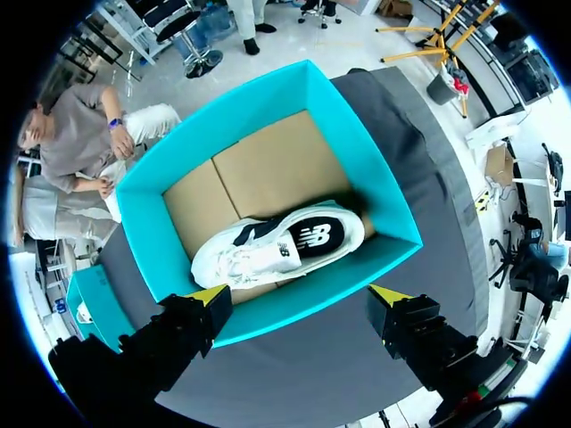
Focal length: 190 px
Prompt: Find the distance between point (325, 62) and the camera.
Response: 1.095 meters

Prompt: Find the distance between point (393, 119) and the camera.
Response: 0.334 meters

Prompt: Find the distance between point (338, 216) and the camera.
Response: 0.235 meters

